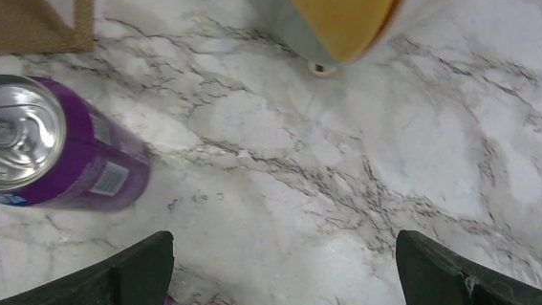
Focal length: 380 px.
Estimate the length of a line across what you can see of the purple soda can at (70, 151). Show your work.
True size: about 6.0 cm
Edges: (67, 207), (74, 92)
Size in the image = sqrt((74 - 67)^2 + (207 - 92)^2) = 115 px
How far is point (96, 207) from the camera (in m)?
0.238
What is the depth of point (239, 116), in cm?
29.4
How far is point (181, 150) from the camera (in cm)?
28.7
